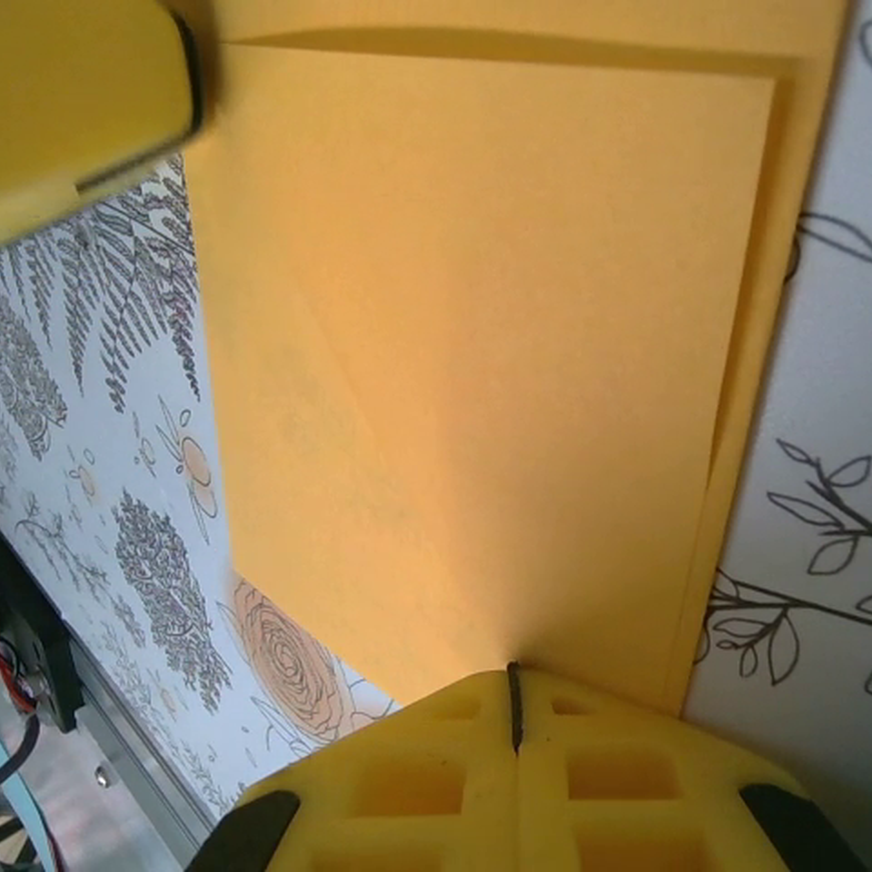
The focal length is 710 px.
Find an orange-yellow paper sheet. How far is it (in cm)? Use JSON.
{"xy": [482, 262], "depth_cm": 7.3}
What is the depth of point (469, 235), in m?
0.073
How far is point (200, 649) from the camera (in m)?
0.180
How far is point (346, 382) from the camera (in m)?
0.097
